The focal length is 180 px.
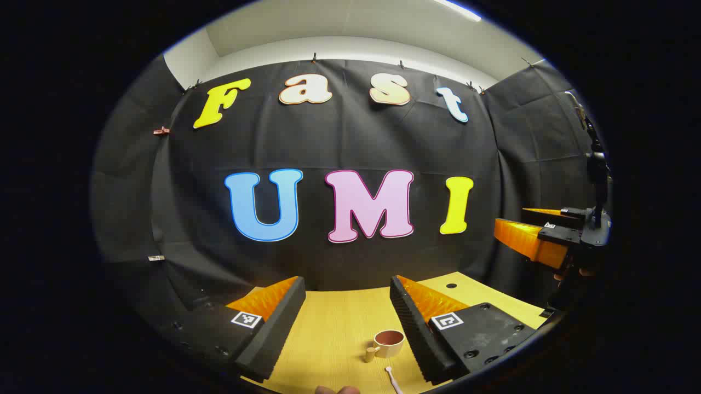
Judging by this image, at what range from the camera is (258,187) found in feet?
2.007

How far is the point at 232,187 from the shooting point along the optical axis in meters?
0.591

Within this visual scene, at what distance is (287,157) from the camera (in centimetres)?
61.9

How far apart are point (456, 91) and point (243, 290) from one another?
166.9 centimetres

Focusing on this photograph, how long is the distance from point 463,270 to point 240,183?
3.839 feet

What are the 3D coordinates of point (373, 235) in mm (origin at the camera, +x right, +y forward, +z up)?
(96, 691, -155)

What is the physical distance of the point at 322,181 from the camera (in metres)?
0.646

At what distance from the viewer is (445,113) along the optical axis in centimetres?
68.5

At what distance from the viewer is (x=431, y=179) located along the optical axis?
695 millimetres

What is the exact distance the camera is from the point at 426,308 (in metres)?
0.082

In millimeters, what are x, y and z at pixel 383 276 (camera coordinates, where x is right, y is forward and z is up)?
(149, 712, -382)

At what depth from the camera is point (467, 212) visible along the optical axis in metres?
0.709

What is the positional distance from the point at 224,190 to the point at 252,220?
0.629ft

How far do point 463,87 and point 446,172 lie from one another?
72.5 cm

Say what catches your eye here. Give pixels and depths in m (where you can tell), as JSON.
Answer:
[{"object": "yellow desktop", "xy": [328, 328], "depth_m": 0.433}, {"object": "small beige cup", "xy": [389, 343]}, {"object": "toothbrush", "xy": [392, 380]}]
